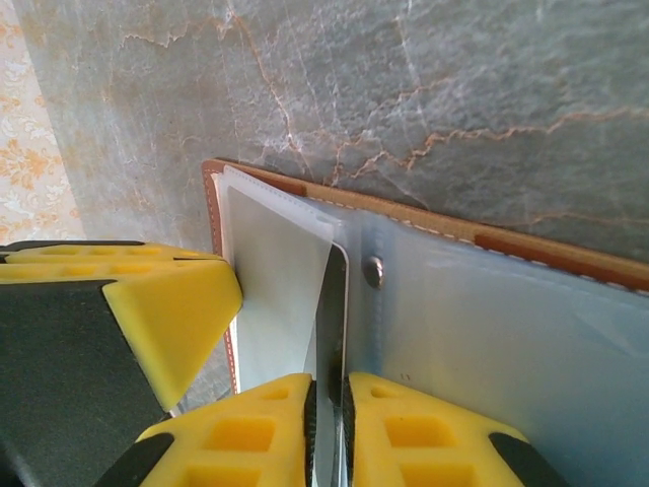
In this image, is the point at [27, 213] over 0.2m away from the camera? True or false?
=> True
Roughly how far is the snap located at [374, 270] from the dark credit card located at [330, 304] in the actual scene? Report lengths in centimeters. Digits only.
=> 1.6
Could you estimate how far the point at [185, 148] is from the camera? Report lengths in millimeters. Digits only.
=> 148
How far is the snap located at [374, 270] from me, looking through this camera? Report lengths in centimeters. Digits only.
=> 8.0
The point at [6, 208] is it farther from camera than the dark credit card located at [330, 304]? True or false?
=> True
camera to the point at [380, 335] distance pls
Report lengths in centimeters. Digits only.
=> 8.3
